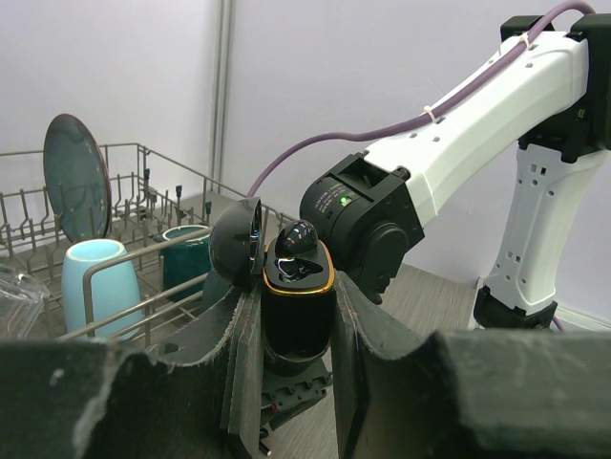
What is the distance between the camera and point (x=149, y=249)? 31.6 centimetres
Can you measure point (x=288, y=197) to point (x=379, y=120)? 29.6 centimetres
Determine whether point (x=322, y=185) is positioned at a distance of less than 14 centimetres from the camera. no
